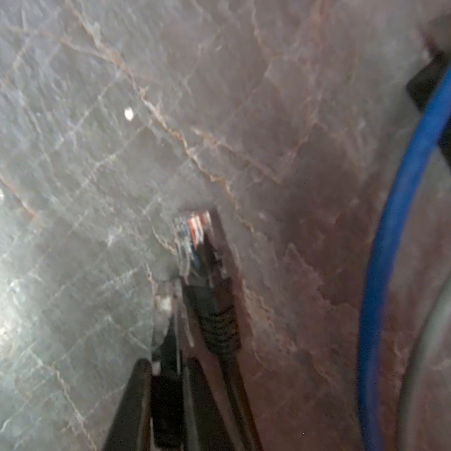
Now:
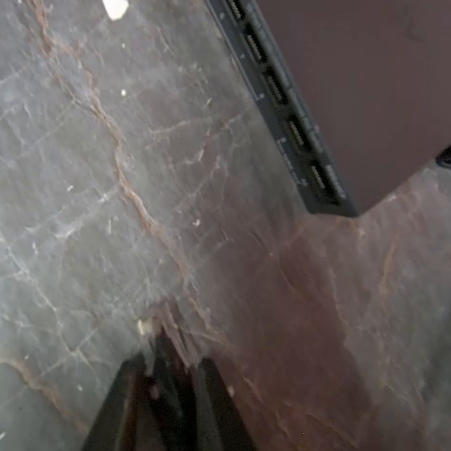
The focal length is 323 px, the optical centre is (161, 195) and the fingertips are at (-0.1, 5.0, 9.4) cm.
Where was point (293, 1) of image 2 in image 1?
out of view
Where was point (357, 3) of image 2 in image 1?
out of view
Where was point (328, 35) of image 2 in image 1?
out of view
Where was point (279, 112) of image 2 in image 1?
out of view
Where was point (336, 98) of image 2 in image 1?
out of view
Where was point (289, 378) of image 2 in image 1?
[199, 104]
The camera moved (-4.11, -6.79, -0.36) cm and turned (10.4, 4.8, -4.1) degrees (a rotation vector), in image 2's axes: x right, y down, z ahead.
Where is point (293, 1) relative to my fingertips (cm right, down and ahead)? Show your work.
In image 1: out of view, so can't triangulate
Depth ~ 9.5 cm
Right of the camera ~ 3.9 cm
Down from the camera ~ -5.4 cm
From the fingertips = (right, down, depth) - fingertips = (3.9, -5.4, 9.5) - (-0.1, 5.0, 9.4) = (4.0, -10.4, 0.1) cm
Would the fingertips close on that exact spot? no
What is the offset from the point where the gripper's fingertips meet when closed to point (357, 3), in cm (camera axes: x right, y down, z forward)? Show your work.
In image 1: out of view, so can't triangulate
Depth ~ 10.1 cm
Right of the camera ~ 6.2 cm
Down from the camera ~ -5.7 cm
From the fingertips = (right, down, depth) - fingertips = (6.2, -5.7, 10.1) - (-0.1, 5.0, 9.4) = (6.3, -10.7, 0.7) cm
Would the fingertips close on that exact spot? no
